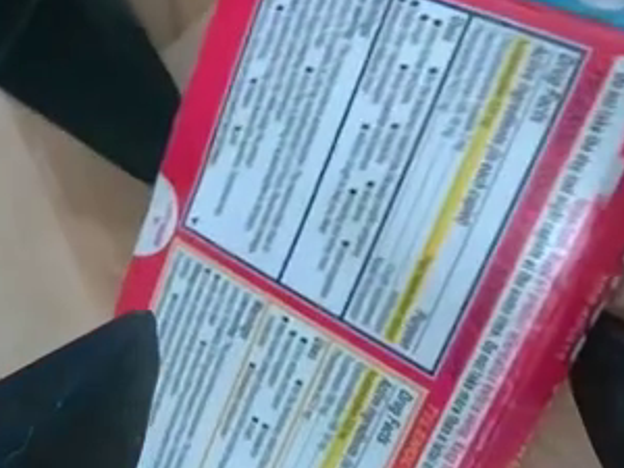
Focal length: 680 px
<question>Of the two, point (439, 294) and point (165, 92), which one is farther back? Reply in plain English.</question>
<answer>My answer is point (165, 92).</answer>
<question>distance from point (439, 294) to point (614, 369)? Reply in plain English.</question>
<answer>It's about 2.7 cm.</answer>
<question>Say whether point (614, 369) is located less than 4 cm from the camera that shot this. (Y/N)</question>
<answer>N</answer>
